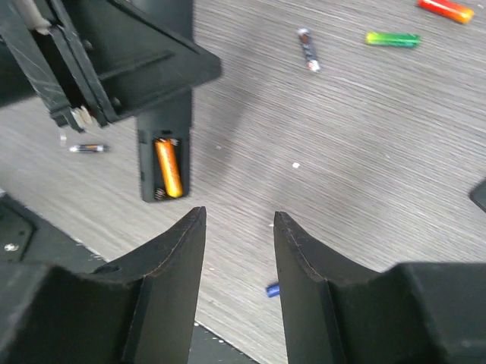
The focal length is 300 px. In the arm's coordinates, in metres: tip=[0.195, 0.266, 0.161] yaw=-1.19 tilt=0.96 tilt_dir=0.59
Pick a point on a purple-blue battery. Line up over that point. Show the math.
Purple-blue battery: at (272, 292)
Going straight down, the gripper lands at: (283, 209)
Error right in the picture ~ -0.010 m
Error up in the picture ~ -0.079 m
Picture right, in the arm's axes = (cos(yaw), sin(yaw)) = (cos(-1.19), sin(-1.19)) = (0.372, -0.928)
Picture up, in the arm's axes = (-sin(yaw), cos(yaw)) = (0.928, 0.372)
Move = error right * picture right + error up * picture up = -0.010 * (0.372, -0.928) + (-0.079) * (0.928, 0.372) = (-0.077, -0.020) m
Target = tip + move = (0.195, 0.266) + (-0.077, -0.020) = (0.118, 0.246) m
Length of the move = sqrt((-0.077)**2 + (-0.020)**2) = 0.080 m
Already lined up (within 0.02 m)? 0.080 >= 0.02, so no
